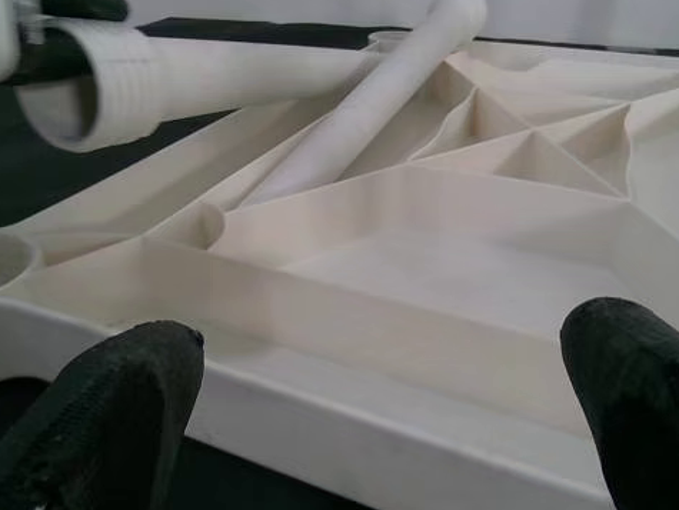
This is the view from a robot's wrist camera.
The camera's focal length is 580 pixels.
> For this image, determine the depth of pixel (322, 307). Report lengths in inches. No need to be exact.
Depth: 8 inches.
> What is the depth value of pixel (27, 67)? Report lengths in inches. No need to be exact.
8 inches or so.
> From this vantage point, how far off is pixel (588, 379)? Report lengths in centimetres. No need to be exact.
About 9 centimetres.
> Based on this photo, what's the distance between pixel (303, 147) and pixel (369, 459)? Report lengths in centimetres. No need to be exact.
It's about 19 centimetres.
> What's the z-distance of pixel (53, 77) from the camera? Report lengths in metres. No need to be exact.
0.21 metres or so.
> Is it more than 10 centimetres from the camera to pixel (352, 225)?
yes
